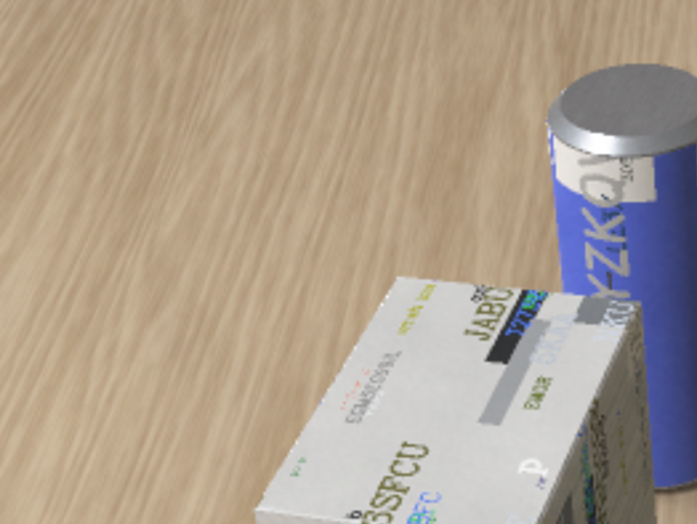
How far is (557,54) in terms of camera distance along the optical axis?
97.0 centimetres

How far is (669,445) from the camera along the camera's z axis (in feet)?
2.278

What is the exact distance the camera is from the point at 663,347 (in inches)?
26.51

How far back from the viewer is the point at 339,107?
954 mm

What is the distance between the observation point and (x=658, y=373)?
2.227ft

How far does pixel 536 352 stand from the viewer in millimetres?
509

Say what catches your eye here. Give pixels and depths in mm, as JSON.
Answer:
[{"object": "can", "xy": [655, 243], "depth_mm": 653}]
